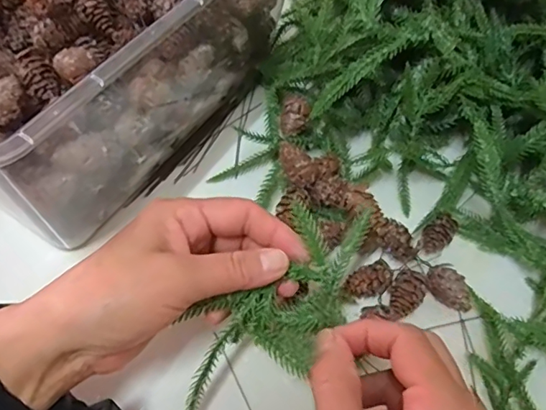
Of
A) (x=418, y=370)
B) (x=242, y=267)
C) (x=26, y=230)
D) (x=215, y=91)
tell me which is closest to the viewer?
(x=418, y=370)

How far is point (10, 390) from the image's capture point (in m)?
0.223

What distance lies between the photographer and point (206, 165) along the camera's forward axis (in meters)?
0.396

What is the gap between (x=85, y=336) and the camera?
22.0 cm

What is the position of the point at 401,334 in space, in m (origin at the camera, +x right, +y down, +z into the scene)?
(0.059, 0.060, 0.230)

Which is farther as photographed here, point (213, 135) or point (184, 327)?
point (213, 135)

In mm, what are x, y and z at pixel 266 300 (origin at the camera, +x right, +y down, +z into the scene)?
(-4, 52, 270)

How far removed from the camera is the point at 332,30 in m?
0.374

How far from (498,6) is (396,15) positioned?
0.100 metres

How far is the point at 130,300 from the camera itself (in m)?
0.223

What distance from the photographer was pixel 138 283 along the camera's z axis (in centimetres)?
22.6

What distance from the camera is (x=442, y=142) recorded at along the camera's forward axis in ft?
1.359

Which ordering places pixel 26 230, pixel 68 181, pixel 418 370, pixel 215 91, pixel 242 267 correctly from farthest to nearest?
pixel 215 91 > pixel 26 230 > pixel 68 181 > pixel 242 267 > pixel 418 370

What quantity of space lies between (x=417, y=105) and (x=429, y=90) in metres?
0.015

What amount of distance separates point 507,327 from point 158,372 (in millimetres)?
229

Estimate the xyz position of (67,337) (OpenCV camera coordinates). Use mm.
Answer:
(-90, 58, 219)

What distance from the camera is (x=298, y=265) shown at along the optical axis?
0.865 ft

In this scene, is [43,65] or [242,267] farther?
[43,65]

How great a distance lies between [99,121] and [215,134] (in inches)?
4.44

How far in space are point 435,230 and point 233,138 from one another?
175 mm

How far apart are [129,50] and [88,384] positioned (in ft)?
0.650

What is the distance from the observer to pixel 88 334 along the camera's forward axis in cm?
22.0

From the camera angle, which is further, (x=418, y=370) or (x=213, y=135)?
(x=213, y=135)
